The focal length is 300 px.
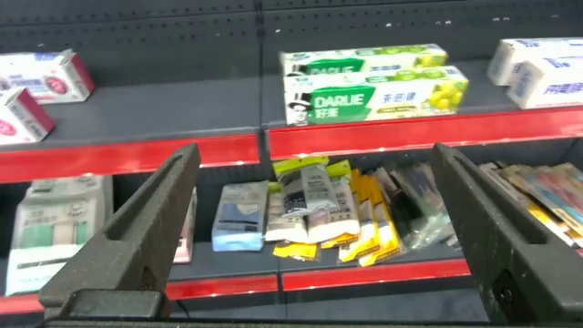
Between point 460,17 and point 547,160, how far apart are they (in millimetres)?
588

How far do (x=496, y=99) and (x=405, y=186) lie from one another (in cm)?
49.7

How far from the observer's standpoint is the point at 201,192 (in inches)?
32.67

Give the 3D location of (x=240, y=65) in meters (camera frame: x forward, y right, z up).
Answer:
(0.522, -0.092, 0.173)

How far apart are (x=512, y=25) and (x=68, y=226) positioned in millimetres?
1063

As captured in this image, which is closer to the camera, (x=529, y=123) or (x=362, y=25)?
(x=529, y=123)

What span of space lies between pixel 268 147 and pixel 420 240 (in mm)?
597

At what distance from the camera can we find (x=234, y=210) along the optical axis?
0.759m

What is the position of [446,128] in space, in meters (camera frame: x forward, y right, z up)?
(0.407, 0.212, 0.047)

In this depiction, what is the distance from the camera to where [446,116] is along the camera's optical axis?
40.2 cm

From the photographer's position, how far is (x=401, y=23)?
1.969 feet

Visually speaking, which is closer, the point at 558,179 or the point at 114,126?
the point at 114,126

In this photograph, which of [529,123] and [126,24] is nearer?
[529,123]

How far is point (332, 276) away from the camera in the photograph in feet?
2.462

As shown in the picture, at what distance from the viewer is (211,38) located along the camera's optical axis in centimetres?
58.8

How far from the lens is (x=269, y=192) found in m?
0.818

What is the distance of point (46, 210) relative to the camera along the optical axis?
687 millimetres
